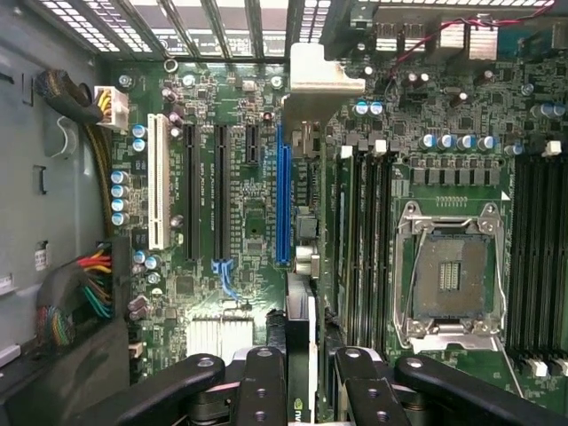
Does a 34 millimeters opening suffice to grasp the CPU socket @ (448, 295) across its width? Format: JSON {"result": false}
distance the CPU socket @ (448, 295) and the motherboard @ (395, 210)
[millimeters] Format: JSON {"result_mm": 70}
